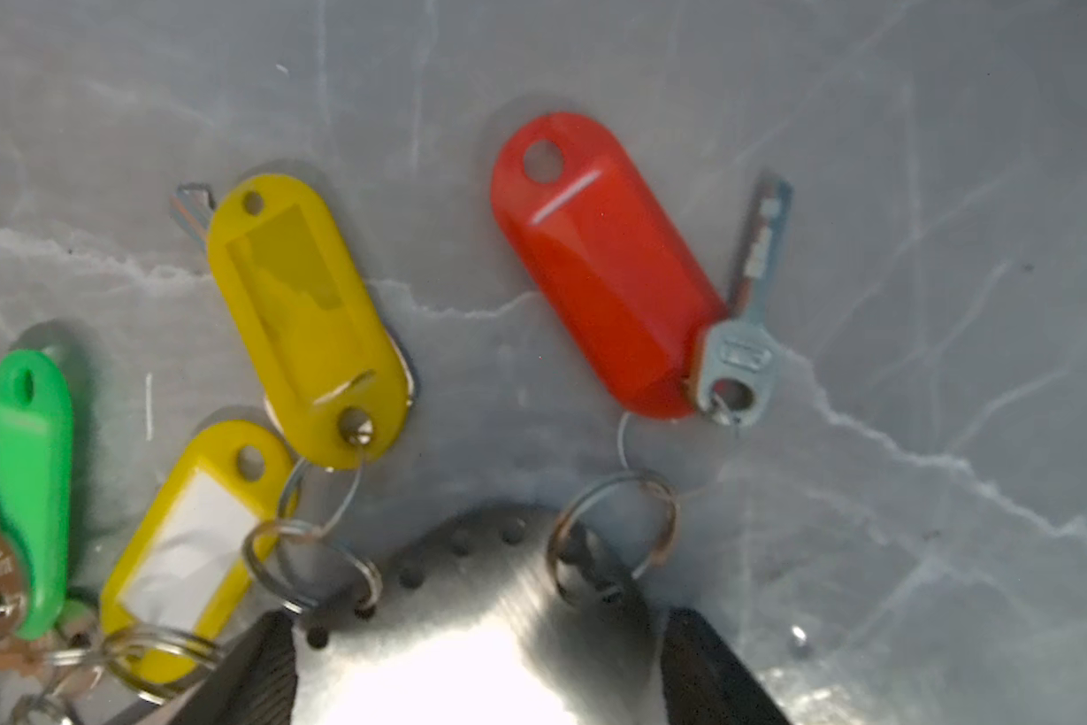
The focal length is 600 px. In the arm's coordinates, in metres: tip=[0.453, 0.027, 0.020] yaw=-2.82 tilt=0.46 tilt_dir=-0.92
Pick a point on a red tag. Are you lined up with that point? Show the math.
Red tag: at (581, 217)
Spot straight below the gripper: (474, 619)
Gap right in the picture ≈ 0.017 m
Gap up in the picture ≈ 0.063 m
Picture right, in the arm's axes = (cos(yaw), sin(yaw)) = (cos(-2.82), sin(-2.82)) = (-0.949, -0.316)
Picture up, in the arm's axes = (-sin(yaw), cos(yaw)) = (0.316, -0.949)
Move = gap right · picture right + gap up · picture up = 0.017 · (-0.949, -0.316) + 0.063 · (0.316, -0.949) = (0.004, -0.065) m
New position = tip + move = (0.453, 0.027) + (0.004, -0.065) = (0.457, -0.038) m
Distance to move = √(0.004² + (-0.065)²) = 0.065 m
Lined up (within 0.02 m)? 0.065 ≥ 0.02, so no
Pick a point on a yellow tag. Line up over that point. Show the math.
Yellow tag: at (328, 360)
Spot straight below the gripper: (474, 619)
Gap right in the picture ≈ -0.025 m
Gap up in the picture ≈ 0.041 m
Picture right, in the arm's axes = (cos(yaw), sin(yaw)) = (cos(-2.82), sin(-2.82)) = (-0.949, -0.316)
Picture up, in the arm's axes = (-sin(yaw), cos(yaw)) = (0.316, -0.949)
Move = gap right · picture right + gap up · picture up = -0.025 · (-0.949, -0.316) + 0.041 · (0.316, -0.949) = (0.037, -0.031) m
New position = tip + move = (0.453, 0.027) + (0.037, -0.031) = (0.490, -0.004) m
Distance to move = √(0.037² + (-0.031)²) = 0.048 m
Lined up before the move (within 0.02 m)? 0.048 ≥ 0.02, so no
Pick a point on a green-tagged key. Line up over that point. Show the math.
Green-tagged key: at (27, 442)
Spot straight below the gripper: (474, 619)
Gap right in the picture ≈ -0.080 m
Gap up in the picture ≈ 0.027 m
Picture right, in the arm's axes = (cos(yaw), sin(yaw)) = (cos(-2.82), sin(-2.82)) = (-0.949, -0.316)
Picture up, in the arm's axes = (-sin(yaw), cos(yaw)) = (0.316, -0.949)
Move = gap right · picture right + gap up · picture up = -0.080 · (-0.949, -0.316) + 0.027 · (0.316, -0.949) = (0.084, 0.000) m
New position = tip + move = (0.453, 0.027) + (0.084, 0.000) = (0.537, 0.027) m
Distance to move = √(0.084² + 0.000²) = 0.084 m
Lined up before the move (within 0.02 m)? 0.084 ≥ 0.02, so no
